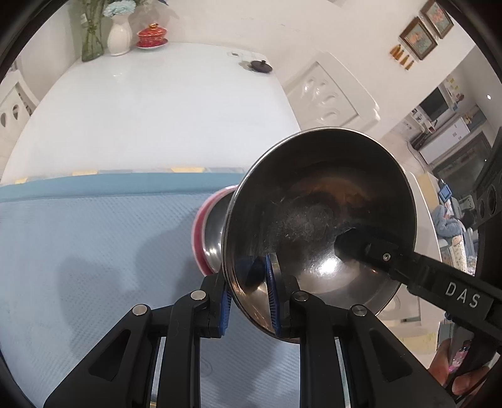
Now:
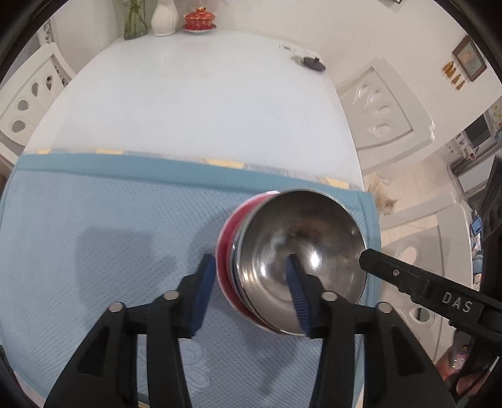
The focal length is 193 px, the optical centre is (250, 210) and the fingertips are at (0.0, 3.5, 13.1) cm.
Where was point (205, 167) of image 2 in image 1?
[170, 175]
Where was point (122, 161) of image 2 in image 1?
[96, 180]
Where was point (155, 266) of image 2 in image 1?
[139, 275]
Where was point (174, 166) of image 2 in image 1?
[145, 178]
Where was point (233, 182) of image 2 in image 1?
[197, 185]
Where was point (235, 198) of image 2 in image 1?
[201, 198]
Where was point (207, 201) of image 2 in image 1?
[177, 204]
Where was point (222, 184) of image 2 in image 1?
[188, 187]
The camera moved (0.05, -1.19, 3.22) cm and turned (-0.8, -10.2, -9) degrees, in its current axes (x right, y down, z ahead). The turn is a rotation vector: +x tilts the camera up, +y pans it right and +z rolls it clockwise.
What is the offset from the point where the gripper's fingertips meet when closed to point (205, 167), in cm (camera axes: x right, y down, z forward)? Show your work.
In image 1: (170, 175)
Lens distortion: small
With the camera's turn undone = (170, 175) rotated by (0.8, 10.2, 9) degrees = (214, 165)
Parallax in x = 214 - 205 = 9 px, too small to triangulate
Depth by eye ≈ 22.1 cm
Right of the camera ≈ -5.4 cm
Down from the camera ≈ -5.2 cm
Offset = (right, down, depth) - fingertips = (-5.4, -5.2, 22.1) - (0.0, 3.5, 13.1) = (-5.4, -8.7, 9.0) cm
Would the fingertips close on that exact spot? no
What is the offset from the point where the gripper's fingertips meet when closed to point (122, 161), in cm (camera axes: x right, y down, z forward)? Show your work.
In image 1: (96, 180)
Lens distortion: too large to triangulate
Depth by eye ≈ 19.9 cm
Right of the camera ≈ -16.2 cm
Down from the camera ≈ -6.2 cm
Offset = (right, down, depth) - fingertips = (-16.2, -6.2, 19.9) - (0.0, 3.5, 13.1) = (-16.2, -9.7, 6.8) cm
Would the fingertips close on that exact spot? no
